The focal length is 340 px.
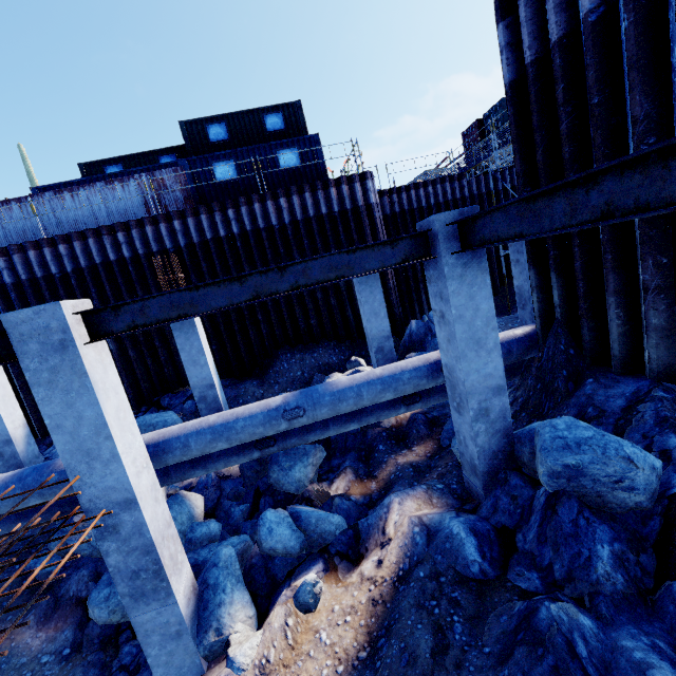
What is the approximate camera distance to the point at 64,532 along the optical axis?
6398mm

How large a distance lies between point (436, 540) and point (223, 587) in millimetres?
3253

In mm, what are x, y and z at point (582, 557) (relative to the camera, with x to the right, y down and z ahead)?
(2425, 2173, 3352)

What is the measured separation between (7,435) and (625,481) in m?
12.1

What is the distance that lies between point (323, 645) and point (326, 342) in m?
10.6

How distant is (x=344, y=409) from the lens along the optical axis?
6539mm

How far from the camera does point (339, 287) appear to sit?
13.9m

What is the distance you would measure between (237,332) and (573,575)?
39.9 ft

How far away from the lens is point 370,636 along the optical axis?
393 cm

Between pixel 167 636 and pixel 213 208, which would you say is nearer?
pixel 167 636

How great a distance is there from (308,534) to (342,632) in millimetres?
1674

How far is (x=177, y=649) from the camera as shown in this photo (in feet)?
14.7

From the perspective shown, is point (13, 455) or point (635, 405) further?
point (13, 455)

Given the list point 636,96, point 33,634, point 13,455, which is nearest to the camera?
point 636,96

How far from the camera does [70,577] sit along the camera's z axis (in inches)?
238

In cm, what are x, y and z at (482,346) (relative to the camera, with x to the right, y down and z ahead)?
(195, 12, 457)

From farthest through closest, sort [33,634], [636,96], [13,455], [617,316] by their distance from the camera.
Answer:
[13,455] → [33,634] → [617,316] → [636,96]

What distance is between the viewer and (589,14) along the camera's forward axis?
13.6 feet

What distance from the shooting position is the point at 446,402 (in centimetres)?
909

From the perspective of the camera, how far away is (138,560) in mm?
4223

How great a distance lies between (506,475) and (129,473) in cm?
494

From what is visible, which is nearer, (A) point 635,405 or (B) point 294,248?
(A) point 635,405

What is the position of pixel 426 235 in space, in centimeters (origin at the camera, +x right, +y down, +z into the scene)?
(118, -137, 451)
